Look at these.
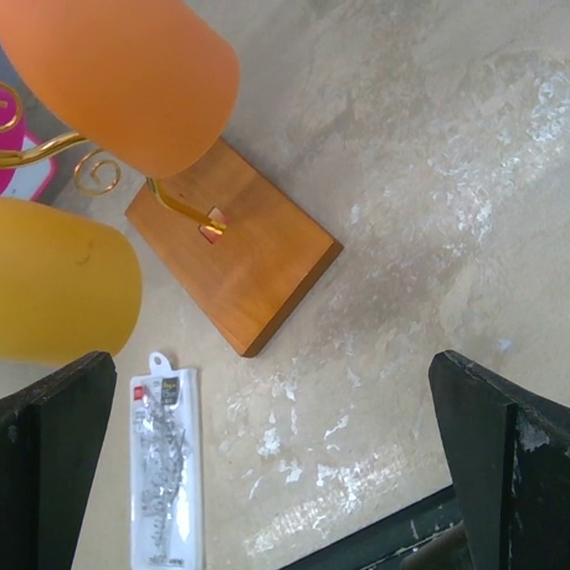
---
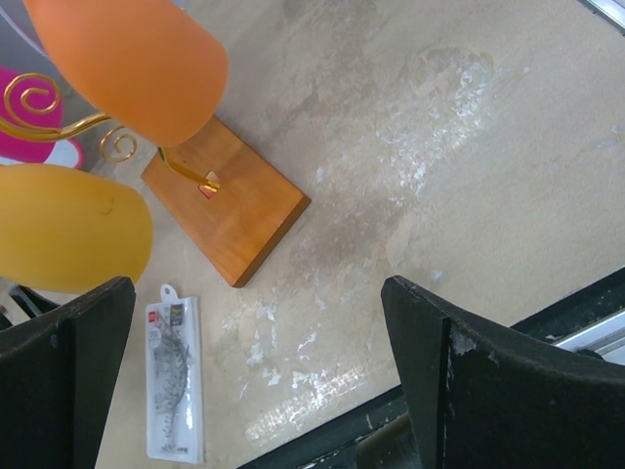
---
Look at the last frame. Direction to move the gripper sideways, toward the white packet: left.
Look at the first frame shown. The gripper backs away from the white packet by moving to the right.
